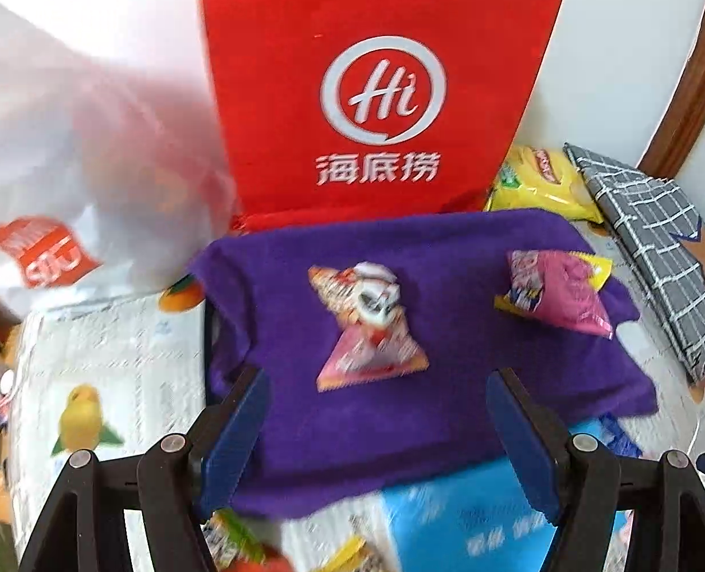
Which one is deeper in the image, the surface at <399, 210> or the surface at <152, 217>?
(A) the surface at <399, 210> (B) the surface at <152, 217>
(A) the surface at <399, 210>
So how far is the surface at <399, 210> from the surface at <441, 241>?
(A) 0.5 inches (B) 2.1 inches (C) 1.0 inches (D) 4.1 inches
(B) 2.1 inches
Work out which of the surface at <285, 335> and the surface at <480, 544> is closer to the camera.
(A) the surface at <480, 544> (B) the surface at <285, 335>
(A) the surface at <480, 544>
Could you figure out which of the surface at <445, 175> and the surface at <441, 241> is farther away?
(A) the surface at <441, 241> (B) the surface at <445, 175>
(A) the surface at <441, 241>
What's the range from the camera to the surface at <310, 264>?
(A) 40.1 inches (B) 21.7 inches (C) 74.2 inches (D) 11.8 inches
(D) 11.8 inches
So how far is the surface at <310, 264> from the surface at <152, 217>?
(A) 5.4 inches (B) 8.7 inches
(A) 5.4 inches
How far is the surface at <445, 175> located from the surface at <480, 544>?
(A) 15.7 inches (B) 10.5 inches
(B) 10.5 inches
